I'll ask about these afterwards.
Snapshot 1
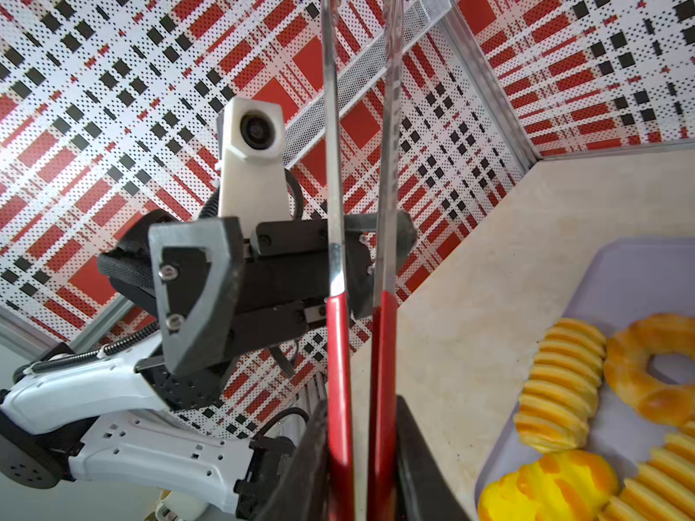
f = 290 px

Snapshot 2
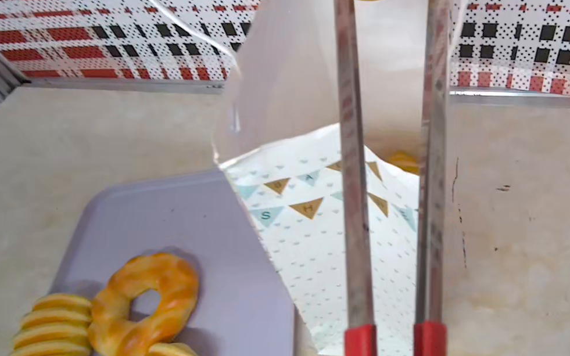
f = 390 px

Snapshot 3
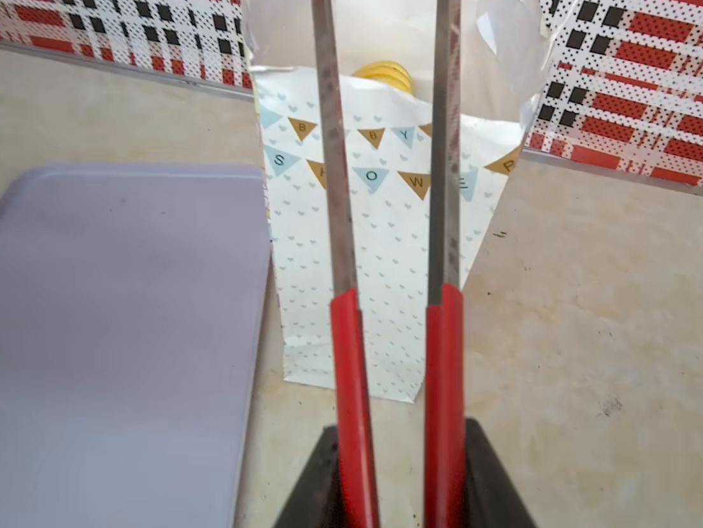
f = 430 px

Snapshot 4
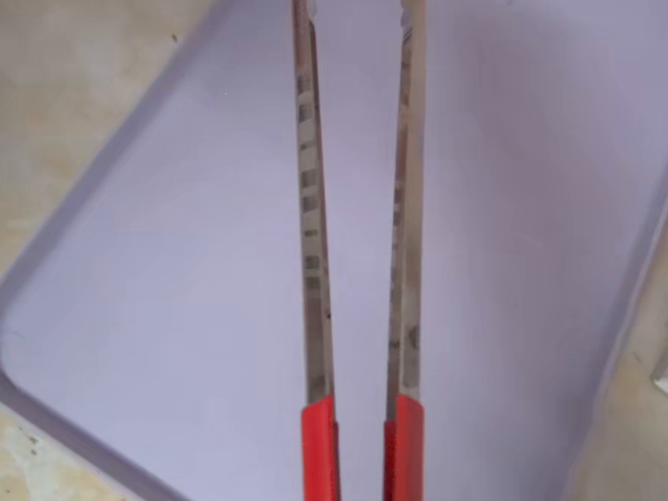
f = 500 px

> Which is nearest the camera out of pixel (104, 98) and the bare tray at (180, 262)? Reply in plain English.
The bare tray at (180, 262) is closest.
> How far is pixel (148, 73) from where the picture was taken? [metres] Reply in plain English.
It's roughly 0.315 meters from the lens.
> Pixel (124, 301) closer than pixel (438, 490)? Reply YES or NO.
NO
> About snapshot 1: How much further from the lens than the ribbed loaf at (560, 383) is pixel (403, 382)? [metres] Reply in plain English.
Pixel (403, 382) sits 0.215 meters further back.
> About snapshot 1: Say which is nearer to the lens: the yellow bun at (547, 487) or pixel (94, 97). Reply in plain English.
The yellow bun at (547, 487) sits closer.
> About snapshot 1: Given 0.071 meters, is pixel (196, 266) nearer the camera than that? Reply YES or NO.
NO
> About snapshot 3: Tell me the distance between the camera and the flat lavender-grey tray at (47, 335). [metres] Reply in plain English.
Looks like 0.390 meters.
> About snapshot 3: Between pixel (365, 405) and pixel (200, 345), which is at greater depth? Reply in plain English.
That's pixel (200, 345).
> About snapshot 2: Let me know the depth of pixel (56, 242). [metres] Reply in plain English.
I'd estimate 0.570 meters.
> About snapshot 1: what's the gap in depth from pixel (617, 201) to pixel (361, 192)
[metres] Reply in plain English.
I'd say 0.230 meters.
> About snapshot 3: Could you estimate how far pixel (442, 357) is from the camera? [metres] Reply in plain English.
Estimated at 0.076 meters.
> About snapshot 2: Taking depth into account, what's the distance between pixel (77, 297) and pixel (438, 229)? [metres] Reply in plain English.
Best guess: 0.464 meters.
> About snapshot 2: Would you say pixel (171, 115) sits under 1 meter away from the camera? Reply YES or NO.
YES
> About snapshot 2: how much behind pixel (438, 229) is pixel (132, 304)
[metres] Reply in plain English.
Roughly 0.402 meters.
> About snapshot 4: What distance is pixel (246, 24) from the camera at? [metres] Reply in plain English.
Somewhere near 0.321 meters.
